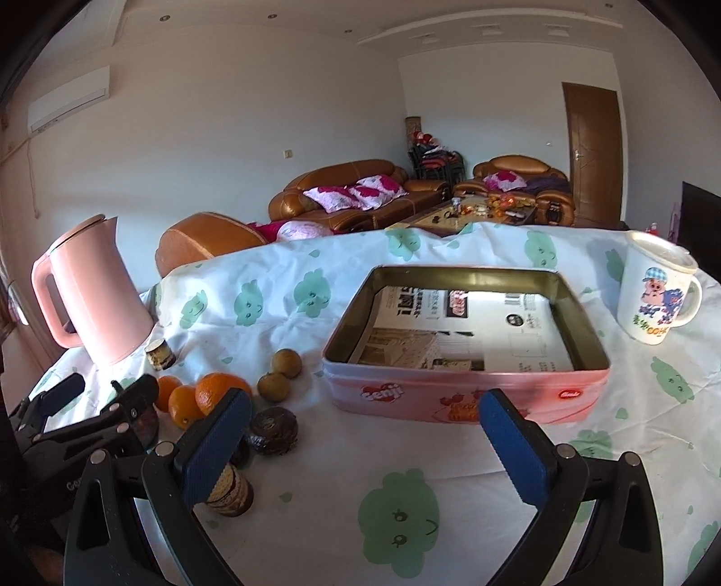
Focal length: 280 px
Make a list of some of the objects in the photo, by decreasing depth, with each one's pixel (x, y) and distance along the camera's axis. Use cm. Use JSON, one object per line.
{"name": "pink floral pillow", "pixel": [382, 183], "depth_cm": 286.9}
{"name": "pink floral pillow", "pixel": [504, 180], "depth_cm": 282.6}
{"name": "pink floral pillow", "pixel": [373, 198], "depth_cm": 255.7}
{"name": "brown leather sofa", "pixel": [554, 207], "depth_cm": 241.3}
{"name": "brown leather sofa", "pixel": [291, 203], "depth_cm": 237.0}
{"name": "pink floral pillow", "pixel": [332, 199], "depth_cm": 230.4}
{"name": "pink floral pillow", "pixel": [291, 230], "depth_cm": 136.2}
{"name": "brown leather sofa", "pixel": [199, 236], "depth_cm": 109.2}
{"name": "newspaper", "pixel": [414, 328], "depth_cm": 26.5}
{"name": "small brown round fruit", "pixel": [287, 362], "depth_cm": 22.7}
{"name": "small brown round fruit", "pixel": [273, 387], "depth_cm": 20.4}
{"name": "orange fruit", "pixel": [211, 388], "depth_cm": 17.8}
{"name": "orange fruit", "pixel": [183, 410], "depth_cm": 17.7}
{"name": "pink metal tin box", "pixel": [424, 393], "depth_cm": 16.2}

